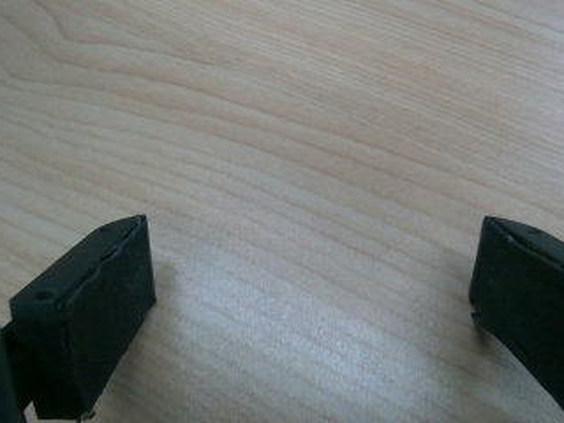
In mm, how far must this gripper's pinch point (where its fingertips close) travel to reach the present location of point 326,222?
6

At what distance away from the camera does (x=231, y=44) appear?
0.146 metres

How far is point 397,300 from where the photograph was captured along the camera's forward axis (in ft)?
0.329

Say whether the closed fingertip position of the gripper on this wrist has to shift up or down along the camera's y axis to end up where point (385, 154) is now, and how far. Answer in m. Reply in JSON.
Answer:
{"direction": "up", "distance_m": 0.025}

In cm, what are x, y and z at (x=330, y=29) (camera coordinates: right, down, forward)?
(1.9, -7.2, 15.1)

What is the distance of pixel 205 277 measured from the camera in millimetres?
103

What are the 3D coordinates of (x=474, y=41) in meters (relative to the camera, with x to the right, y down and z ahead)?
(0.074, -0.066, 0.147)

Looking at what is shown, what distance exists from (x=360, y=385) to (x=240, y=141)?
0.079 metres

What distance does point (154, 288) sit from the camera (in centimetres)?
9.9

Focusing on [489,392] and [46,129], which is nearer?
[489,392]

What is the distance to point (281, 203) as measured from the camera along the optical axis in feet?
0.372

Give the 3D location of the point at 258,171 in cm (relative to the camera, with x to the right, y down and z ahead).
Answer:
(-0.7, -1.2, 11.9)

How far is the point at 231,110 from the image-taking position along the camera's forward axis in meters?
0.130

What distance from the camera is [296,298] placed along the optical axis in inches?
3.95

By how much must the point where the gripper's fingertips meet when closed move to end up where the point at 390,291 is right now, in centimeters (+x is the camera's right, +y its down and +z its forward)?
(2.1, 1.5, -1.1)

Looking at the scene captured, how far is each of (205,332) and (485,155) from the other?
10.0 cm

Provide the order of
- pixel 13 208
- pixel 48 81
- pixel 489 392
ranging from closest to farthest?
pixel 489 392
pixel 13 208
pixel 48 81

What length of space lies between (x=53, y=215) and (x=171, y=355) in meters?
0.055

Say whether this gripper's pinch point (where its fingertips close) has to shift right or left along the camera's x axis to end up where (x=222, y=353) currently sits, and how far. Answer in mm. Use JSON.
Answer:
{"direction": "left", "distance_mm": 22}

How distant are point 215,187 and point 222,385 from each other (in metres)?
0.055

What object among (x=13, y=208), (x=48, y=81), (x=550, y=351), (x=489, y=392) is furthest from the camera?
(x=48, y=81)

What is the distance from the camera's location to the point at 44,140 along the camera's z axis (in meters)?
0.124

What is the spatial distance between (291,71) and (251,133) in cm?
3.2

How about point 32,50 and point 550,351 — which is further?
point 32,50

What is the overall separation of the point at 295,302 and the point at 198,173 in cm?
4.9

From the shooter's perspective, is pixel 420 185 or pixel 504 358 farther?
pixel 420 185

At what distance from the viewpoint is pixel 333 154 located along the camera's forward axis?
0.401 ft
